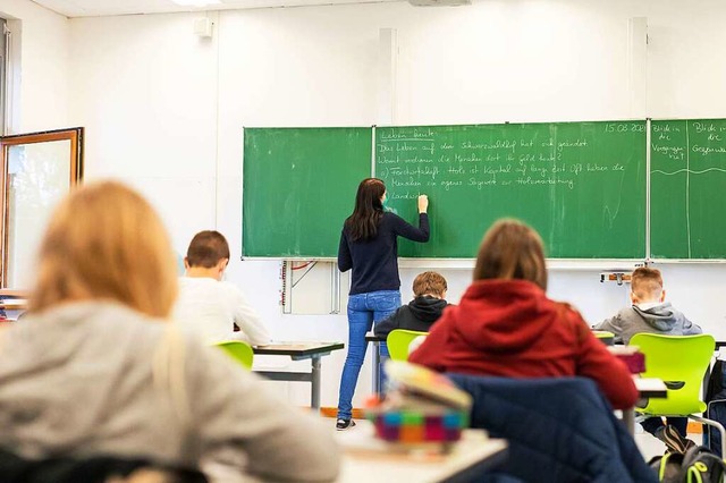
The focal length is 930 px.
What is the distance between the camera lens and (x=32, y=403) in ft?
3.74

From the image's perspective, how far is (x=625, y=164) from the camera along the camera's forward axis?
6.27 m

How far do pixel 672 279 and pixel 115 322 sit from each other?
5799 mm

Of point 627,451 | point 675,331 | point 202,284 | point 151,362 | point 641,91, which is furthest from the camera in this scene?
point 641,91

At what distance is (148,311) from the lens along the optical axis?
1.22 meters

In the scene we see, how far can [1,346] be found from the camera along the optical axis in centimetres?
120

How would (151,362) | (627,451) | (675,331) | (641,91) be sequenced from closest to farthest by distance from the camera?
(151,362) → (627,451) → (675,331) → (641,91)

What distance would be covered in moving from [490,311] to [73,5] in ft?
20.1

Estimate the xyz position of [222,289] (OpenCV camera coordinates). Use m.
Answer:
(-0.58, 0.20, 3.85)

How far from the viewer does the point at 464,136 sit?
6555 millimetres

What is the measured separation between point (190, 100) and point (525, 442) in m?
5.78

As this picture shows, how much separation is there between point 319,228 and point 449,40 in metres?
1.68

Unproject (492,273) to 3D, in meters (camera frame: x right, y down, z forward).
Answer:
(0.32, 0.08, 2.28)

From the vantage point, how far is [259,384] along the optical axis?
3.86 feet

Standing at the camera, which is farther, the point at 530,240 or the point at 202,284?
the point at 202,284

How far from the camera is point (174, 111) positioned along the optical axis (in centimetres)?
736

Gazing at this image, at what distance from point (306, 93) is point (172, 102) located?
3.69 feet

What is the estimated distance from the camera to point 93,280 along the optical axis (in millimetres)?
1192

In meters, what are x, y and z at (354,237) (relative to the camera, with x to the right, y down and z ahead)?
(-0.06, -0.03, 6.20)

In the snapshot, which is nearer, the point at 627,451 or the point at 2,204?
the point at 627,451

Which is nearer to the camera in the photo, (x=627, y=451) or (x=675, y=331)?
(x=627, y=451)

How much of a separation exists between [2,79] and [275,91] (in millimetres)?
2127

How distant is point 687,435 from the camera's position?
6.42 m
